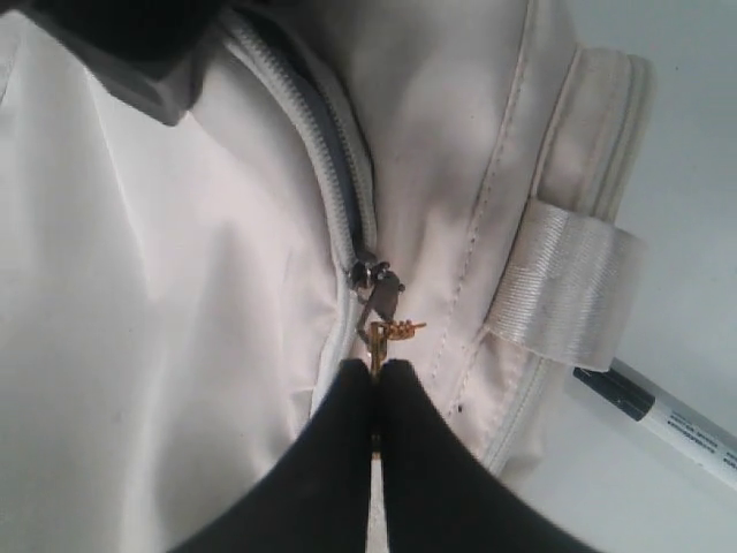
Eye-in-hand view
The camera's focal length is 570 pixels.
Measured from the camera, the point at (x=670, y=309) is 27 centimeters away.
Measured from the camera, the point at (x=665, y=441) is 27 centimeters away.
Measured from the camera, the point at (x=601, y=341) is 19 centimeters away.
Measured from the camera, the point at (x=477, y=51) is 17 centimeters away.
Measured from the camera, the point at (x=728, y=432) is 26 centimeters away.
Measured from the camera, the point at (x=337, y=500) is 7 centimeters away.
